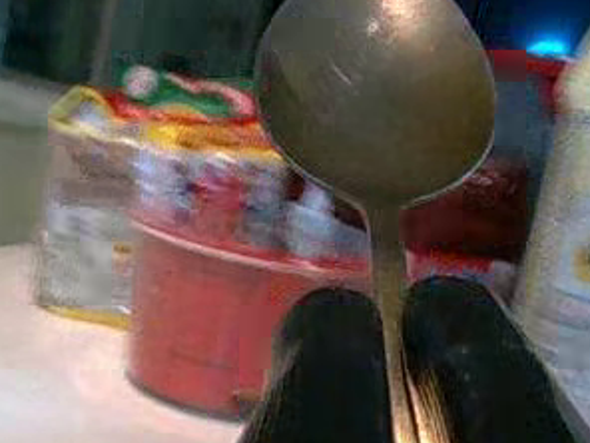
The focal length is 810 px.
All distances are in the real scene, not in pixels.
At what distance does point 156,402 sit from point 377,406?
0.348 metres

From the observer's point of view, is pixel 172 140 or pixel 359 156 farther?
pixel 172 140

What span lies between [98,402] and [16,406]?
0.129 ft

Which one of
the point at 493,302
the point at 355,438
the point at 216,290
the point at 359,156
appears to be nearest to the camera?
the point at 355,438

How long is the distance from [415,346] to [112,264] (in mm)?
432

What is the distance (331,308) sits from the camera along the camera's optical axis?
0.089 meters

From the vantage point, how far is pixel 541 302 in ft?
1.157

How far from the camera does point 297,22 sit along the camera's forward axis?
13.1cm

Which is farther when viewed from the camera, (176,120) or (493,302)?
(176,120)

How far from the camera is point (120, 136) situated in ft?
1.631

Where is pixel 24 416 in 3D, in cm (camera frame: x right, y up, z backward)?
(-11.8, -8.5, -35.3)

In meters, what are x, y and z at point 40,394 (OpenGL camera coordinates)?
(-0.120, -0.082, -0.383)

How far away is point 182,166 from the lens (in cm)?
48.8

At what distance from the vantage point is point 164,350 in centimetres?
39.6

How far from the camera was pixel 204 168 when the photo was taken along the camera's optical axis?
19.21 inches

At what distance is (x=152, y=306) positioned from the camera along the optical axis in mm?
398

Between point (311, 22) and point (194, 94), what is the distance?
0.471 metres
